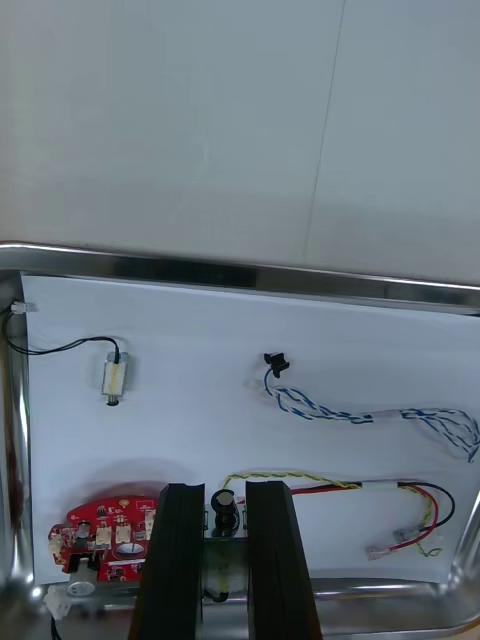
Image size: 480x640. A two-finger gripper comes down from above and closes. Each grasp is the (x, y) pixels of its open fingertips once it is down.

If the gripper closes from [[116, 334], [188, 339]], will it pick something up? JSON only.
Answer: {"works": false, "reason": "slips"}

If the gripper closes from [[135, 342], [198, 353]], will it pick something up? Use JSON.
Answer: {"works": false, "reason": "misses"}

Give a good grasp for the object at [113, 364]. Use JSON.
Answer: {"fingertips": [[83, 367], [147, 377]]}

